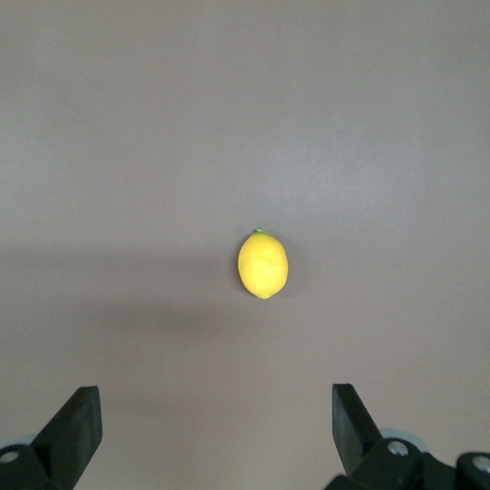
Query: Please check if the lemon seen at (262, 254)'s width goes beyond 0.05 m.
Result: Yes.
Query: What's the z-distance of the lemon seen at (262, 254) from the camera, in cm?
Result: Roughly 50.4 cm.
